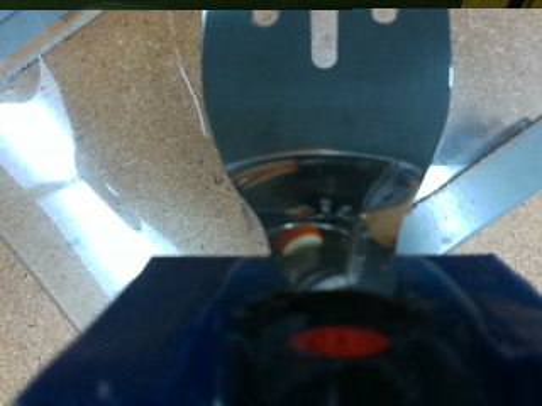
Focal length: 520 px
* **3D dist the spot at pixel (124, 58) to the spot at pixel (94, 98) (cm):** 2.4
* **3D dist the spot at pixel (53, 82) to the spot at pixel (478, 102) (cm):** 20.6
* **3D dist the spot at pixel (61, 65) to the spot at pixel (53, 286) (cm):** 10.9
